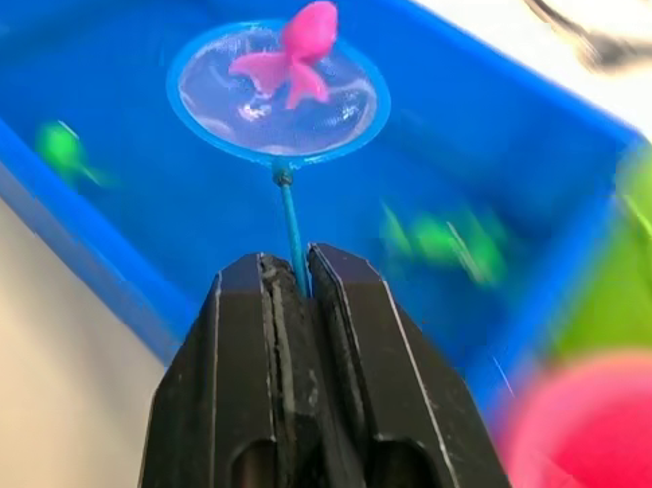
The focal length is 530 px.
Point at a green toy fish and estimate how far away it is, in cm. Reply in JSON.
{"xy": [472, 244], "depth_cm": 23.6}
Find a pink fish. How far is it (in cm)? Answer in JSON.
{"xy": [308, 38], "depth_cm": 19.1}
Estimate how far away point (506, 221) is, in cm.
24.5
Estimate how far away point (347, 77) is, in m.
0.182
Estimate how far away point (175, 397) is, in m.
0.061
